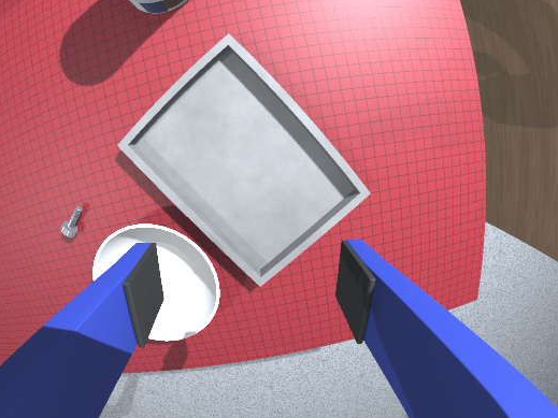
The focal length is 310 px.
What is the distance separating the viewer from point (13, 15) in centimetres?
22.2

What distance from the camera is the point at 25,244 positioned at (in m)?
0.297

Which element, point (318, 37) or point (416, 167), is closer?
point (318, 37)

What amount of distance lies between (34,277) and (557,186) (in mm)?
816

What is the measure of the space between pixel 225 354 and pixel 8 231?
327 millimetres

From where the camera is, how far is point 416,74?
0.952ft

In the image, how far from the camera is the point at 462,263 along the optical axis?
0.357 metres

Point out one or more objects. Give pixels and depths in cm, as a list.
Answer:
- bowl (177, 274): 32.1 cm
- bolt (70, 225): 28.5 cm
- tray (243, 161): 29.7 cm

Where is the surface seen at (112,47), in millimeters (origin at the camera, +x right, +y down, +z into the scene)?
(-164, -166, 255)

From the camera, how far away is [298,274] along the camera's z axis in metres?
0.337

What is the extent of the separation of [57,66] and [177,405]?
57.24 inches

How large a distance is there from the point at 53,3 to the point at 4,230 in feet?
0.935

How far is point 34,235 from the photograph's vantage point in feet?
0.972

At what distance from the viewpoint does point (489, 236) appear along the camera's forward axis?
1101 millimetres

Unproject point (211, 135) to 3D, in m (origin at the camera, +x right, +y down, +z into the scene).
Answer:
(-0.064, -0.070, 0.287)

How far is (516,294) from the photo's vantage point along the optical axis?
121.4 centimetres
